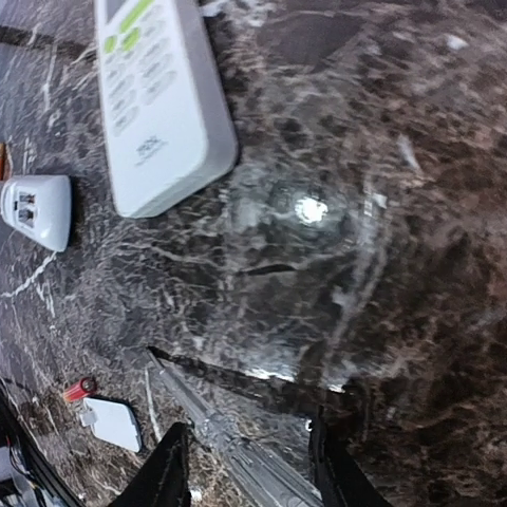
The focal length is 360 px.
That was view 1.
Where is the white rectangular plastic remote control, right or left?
left
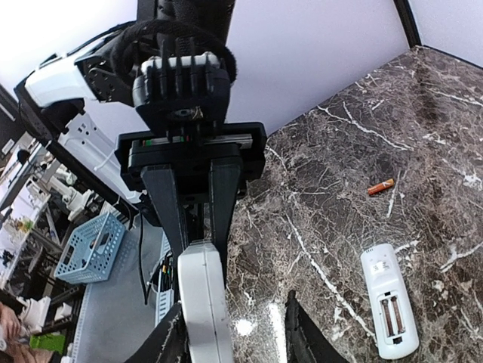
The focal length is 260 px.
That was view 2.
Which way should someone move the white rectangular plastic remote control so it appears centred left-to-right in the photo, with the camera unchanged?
left
